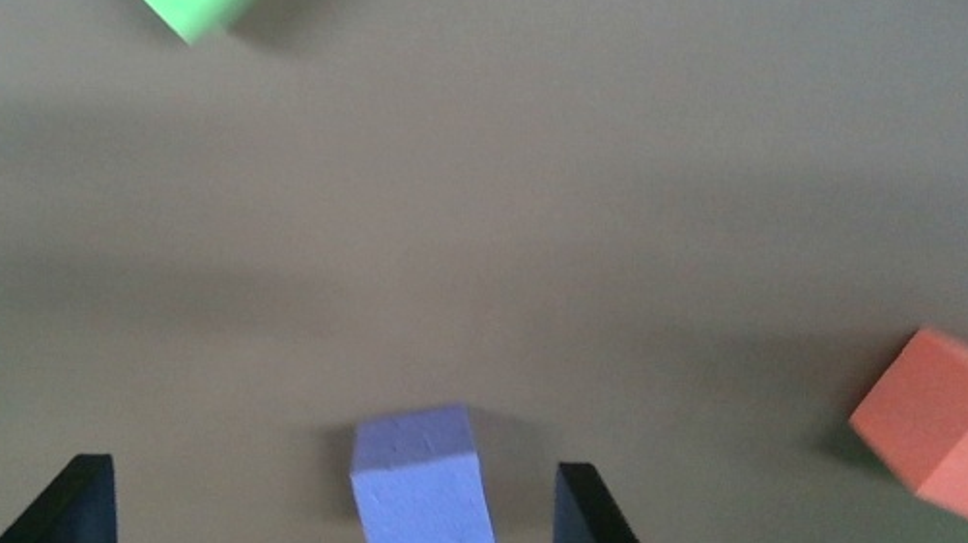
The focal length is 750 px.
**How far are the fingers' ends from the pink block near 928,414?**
about 323 mm

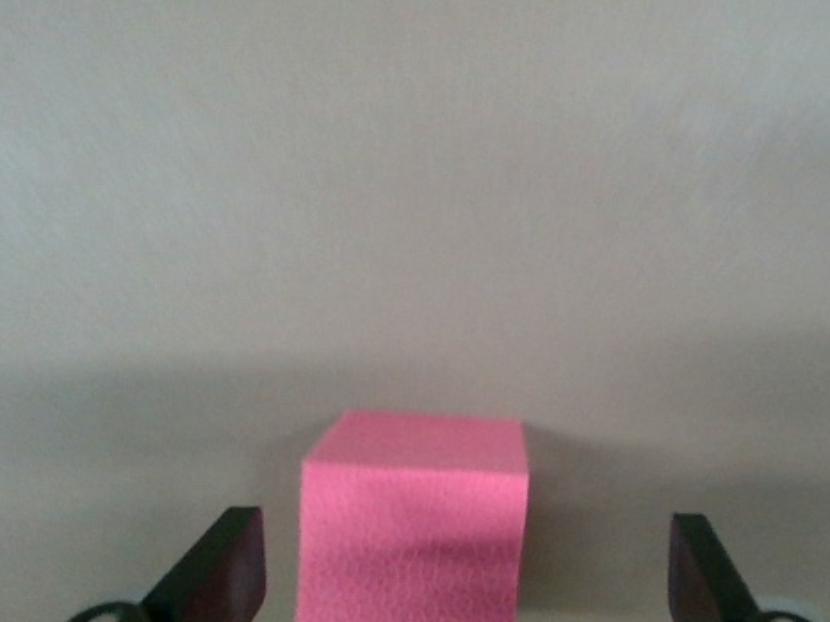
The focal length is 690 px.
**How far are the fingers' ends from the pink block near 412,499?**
about 21 mm

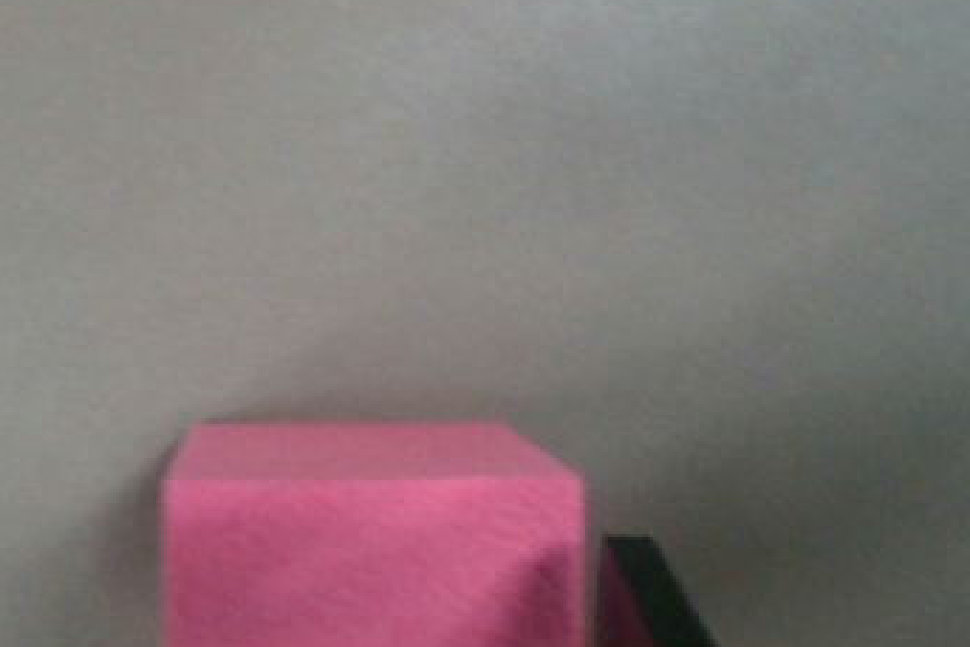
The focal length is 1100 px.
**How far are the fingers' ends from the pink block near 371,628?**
about 17 mm

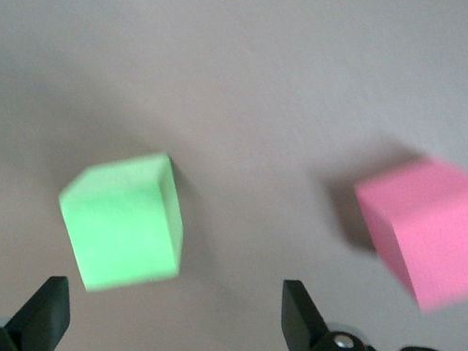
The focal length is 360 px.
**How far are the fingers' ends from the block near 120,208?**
about 61 mm

